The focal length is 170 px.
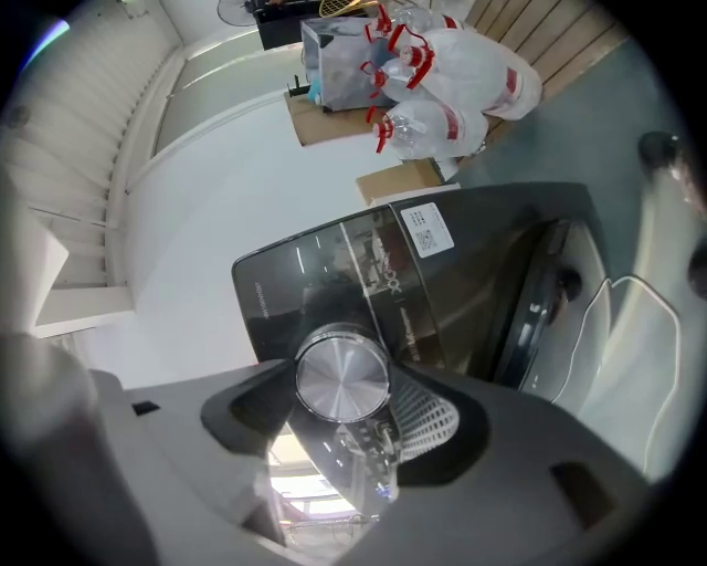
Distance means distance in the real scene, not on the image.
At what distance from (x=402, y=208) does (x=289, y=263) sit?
0.10m

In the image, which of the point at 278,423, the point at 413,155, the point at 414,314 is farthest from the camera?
the point at 413,155

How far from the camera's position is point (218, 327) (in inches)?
32.41

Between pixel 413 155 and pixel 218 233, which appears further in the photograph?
pixel 218 233

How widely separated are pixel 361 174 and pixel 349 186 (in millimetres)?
113

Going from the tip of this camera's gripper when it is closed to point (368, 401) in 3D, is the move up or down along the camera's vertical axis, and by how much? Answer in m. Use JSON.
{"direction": "down", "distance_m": 0.023}

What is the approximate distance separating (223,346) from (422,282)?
113.2 cm

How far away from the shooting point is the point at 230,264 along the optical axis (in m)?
0.83

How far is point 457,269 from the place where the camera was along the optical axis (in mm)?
121

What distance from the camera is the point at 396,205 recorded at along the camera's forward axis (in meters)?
0.13

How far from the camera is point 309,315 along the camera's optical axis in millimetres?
119

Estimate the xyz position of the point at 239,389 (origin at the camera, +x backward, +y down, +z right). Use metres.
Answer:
(-0.053, 0.043, -0.044)

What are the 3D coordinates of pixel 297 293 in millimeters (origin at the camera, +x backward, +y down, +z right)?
(-122, 9, -38)

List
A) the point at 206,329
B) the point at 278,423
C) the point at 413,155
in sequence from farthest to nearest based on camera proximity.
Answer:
1. the point at 206,329
2. the point at 413,155
3. the point at 278,423

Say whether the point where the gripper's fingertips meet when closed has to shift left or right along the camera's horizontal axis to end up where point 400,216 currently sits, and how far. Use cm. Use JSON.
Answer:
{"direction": "right", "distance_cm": 4.9}

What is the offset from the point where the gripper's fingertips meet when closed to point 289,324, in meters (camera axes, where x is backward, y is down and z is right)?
(-0.014, -0.021, -0.037)

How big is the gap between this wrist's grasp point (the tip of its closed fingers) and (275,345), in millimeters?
57

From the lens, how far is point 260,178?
0.84 m

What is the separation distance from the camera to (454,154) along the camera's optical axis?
1.675ft

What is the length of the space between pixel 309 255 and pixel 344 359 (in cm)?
7.8

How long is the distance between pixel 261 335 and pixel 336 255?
86 millimetres

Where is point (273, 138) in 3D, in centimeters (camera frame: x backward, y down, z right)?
(-84.5, -94.5, -49.2)

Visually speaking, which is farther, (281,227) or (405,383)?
(281,227)

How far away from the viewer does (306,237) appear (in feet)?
0.42

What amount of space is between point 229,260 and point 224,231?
0.18m

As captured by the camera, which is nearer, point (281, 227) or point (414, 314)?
point (414, 314)

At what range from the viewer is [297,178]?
0.86m
